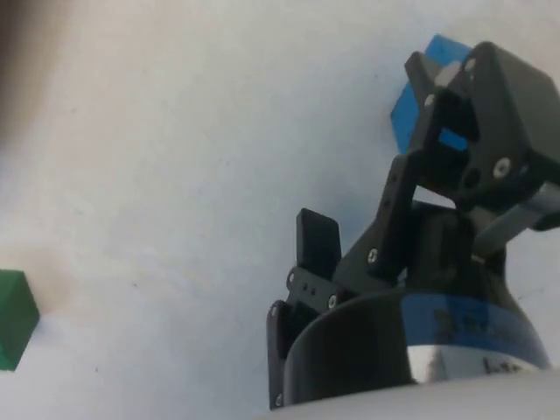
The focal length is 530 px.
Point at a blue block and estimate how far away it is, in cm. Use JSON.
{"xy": [405, 116], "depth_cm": 28.3}
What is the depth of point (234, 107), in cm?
30.1
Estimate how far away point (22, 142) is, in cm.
31.7
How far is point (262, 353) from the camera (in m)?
0.434
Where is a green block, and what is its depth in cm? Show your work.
Location: (13, 319)
Edge pixels: (20, 271), (20, 360)
Size in the image = 360 - 271 = 89 px
Real size: about 6.3 cm
Distance from the camera = focal length * real size / size in the image = 530 * 6.3 / 89 = 37.5 cm
